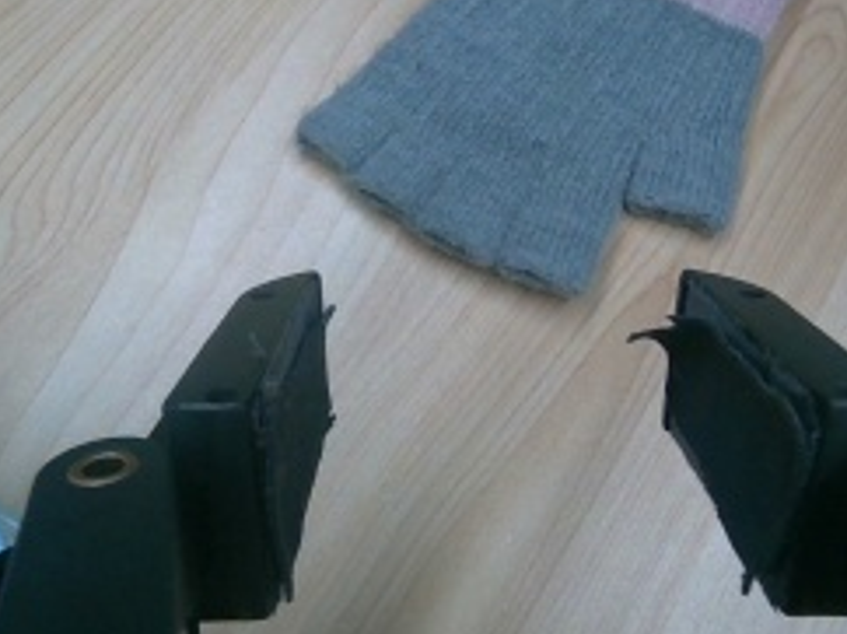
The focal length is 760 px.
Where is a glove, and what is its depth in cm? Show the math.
Position in the image: (547, 110)
Opposite edges: (406, 27), (744, 129)
Apparent span = sqrt((744 - 406)^2 + (129 - 27)^2) = 353 px
True span ≈ 10.5 cm
Depth = focal length * true span / apparent span = 760 * 10.5 / 353 = 22.6 cm
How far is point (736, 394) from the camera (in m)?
0.093
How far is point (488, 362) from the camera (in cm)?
19.5
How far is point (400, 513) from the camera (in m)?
0.179
